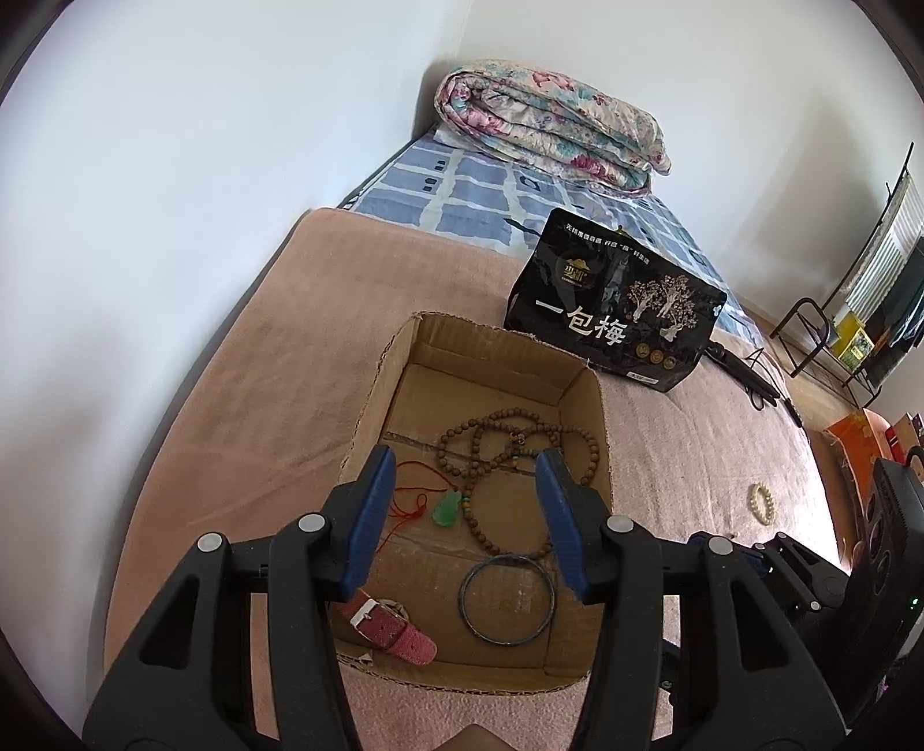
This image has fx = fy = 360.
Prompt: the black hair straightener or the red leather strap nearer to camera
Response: red leather strap

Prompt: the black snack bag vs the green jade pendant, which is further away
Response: black snack bag

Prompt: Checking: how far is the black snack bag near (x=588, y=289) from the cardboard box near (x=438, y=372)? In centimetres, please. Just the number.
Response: 17.4

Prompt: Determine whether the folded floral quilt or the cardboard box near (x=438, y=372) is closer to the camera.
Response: cardboard box

